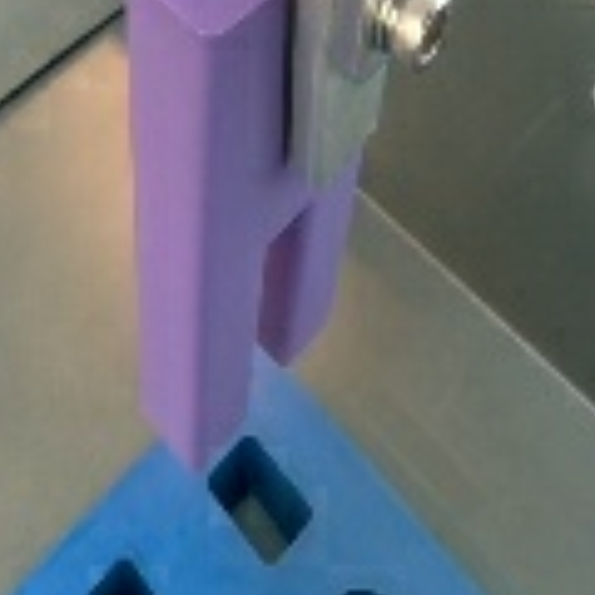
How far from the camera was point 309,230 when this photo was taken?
179mm

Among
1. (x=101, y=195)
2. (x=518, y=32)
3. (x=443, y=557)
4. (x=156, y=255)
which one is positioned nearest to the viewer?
(x=156, y=255)

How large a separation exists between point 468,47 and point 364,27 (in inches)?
12.40

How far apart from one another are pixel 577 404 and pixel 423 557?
144mm

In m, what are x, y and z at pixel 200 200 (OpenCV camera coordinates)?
(-0.017, -0.013, 0.137)

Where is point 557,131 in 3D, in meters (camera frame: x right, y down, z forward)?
(0.132, -0.064, 0.402)

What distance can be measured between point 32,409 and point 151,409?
0.260 meters

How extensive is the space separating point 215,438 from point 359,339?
0.883 feet

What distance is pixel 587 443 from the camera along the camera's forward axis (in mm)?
429

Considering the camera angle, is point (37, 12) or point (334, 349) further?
point (37, 12)

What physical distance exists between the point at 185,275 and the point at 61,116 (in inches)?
16.01

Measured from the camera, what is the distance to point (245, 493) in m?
0.399

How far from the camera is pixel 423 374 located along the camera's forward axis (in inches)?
17.49

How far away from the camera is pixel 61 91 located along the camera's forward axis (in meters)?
0.531

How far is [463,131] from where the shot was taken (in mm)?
437

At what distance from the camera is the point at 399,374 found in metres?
0.443

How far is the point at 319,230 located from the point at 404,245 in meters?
0.308

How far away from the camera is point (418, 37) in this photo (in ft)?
0.389

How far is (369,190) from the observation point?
498 mm

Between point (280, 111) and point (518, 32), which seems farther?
point (518, 32)

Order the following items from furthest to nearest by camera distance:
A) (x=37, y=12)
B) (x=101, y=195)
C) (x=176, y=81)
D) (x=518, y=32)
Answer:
(x=37, y=12)
(x=101, y=195)
(x=518, y=32)
(x=176, y=81)

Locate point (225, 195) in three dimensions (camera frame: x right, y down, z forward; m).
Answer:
(-0.013, -0.014, 0.140)

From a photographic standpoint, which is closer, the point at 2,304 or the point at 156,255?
the point at 156,255
